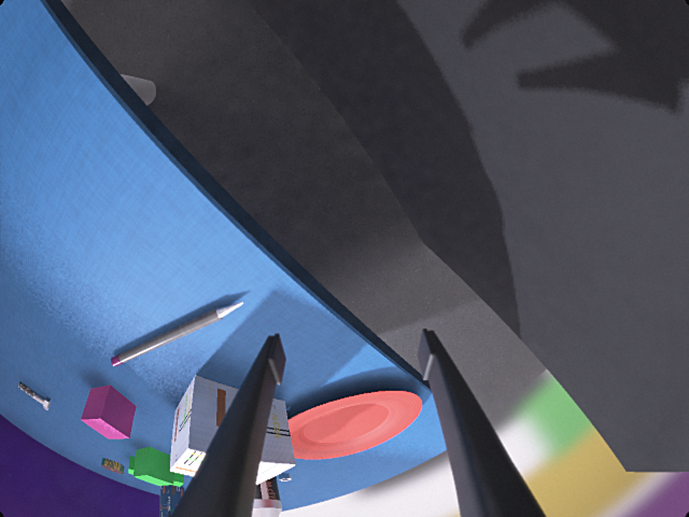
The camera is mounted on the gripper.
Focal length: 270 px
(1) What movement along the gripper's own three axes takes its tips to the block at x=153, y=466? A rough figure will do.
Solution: 26 cm to the left / 26 cm down / 3 cm back.
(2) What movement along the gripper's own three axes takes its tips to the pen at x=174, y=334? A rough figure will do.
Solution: 11 cm to the left / 3 cm down / 3 cm forward.
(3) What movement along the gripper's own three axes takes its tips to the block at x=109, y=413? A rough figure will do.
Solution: 22 cm to the left / 11 cm down / 2 cm back.
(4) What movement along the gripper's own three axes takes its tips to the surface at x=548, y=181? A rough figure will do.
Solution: 21 cm to the right / 5 cm up / 15 cm forward.
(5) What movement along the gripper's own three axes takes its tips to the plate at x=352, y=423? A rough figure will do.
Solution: 1 cm to the right / 22 cm down / 7 cm forward.
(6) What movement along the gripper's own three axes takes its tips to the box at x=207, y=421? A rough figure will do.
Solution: 10 cm to the left / 10 cm down / 0 cm back.
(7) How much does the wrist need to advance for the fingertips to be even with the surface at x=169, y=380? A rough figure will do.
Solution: ~3 cm.
